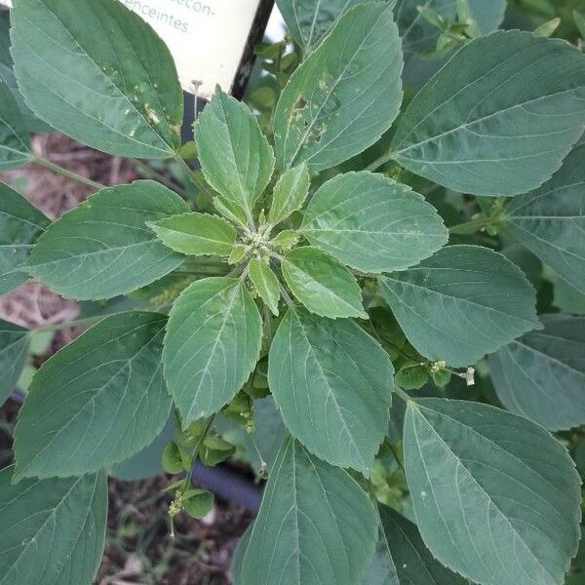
- the green leaf at (342,93) width, estimated: 0.04 meters
- longest extent of the green leaf at (342,93): 0.08 meters
- the black plastic pipe compared to the green leaf at (342,93), nearer: the green leaf
- the black plastic pipe width: 0.02 meters
- the green stem at (197,452) depth from viewpoint: 0.46 meters
